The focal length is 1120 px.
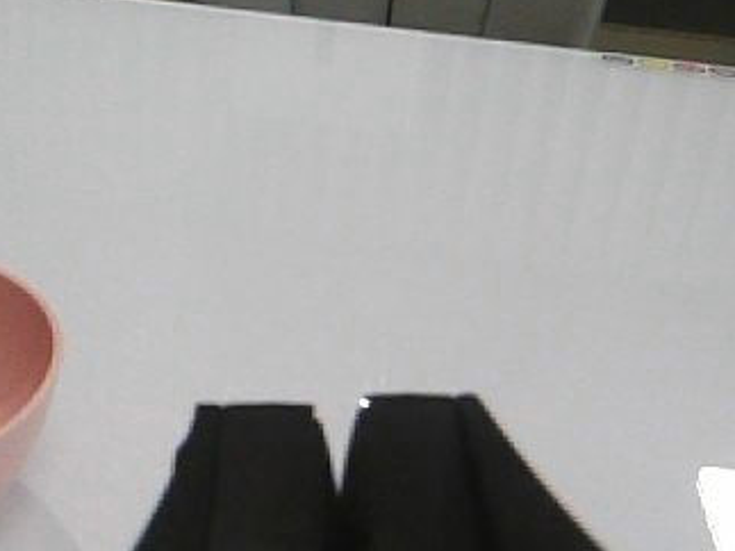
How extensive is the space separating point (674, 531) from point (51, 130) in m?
0.41

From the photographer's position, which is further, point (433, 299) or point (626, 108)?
point (626, 108)

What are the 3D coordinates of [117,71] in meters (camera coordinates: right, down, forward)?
(-0.165, -0.134, 0.723)

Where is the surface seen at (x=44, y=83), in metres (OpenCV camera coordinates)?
(-0.204, -0.121, 0.693)

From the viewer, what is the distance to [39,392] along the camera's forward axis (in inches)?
12.99

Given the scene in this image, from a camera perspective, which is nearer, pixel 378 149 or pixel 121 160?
pixel 121 160

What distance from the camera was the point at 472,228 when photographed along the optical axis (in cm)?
58.7

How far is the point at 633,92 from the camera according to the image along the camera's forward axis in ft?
2.61

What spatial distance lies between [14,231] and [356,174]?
19.4cm

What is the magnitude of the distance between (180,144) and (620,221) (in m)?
0.25

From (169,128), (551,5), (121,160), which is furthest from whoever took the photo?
(551,5)

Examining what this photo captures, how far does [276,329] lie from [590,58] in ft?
1.55

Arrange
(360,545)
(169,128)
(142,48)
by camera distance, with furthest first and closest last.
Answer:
(142,48)
(169,128)
(360,545)

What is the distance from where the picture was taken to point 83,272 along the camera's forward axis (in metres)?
0.50

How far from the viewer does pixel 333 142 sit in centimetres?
66.3

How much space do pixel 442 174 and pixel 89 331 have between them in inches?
9.93

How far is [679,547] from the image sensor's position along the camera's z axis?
39.7cm

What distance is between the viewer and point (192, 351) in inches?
18.11

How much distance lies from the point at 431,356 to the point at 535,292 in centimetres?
8.3

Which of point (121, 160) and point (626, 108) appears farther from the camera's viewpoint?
point (626, 108)

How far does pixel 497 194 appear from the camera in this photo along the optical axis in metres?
0.63

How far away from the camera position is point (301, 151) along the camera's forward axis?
648 mm

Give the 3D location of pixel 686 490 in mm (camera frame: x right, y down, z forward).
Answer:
(115, 77, 424)
